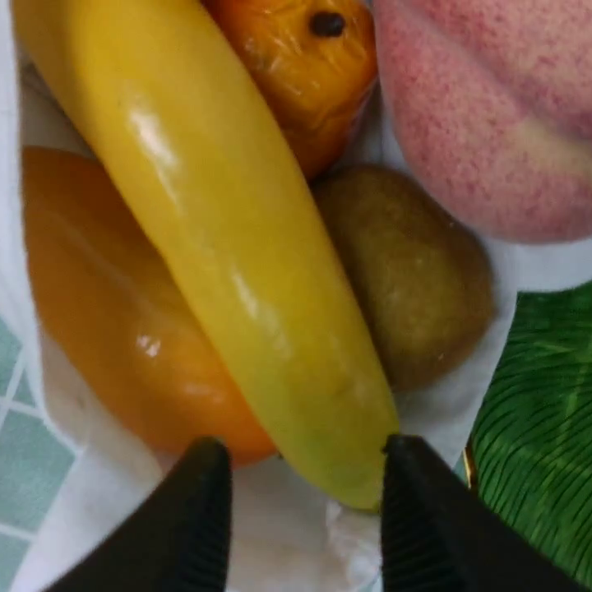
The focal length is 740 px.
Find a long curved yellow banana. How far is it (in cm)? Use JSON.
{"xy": [145, 75], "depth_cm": 15.1}
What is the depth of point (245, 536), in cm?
18.9
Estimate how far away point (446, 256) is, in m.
0.20
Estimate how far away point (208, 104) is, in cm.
15.4
